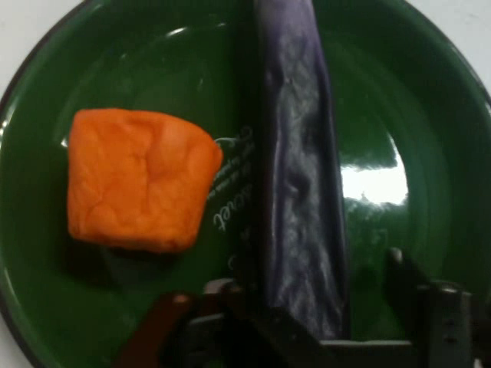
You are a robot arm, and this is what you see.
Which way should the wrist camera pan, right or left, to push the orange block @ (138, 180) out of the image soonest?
right

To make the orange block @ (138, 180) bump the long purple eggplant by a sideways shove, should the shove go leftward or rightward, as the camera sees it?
rightward

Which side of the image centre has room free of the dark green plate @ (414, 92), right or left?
left

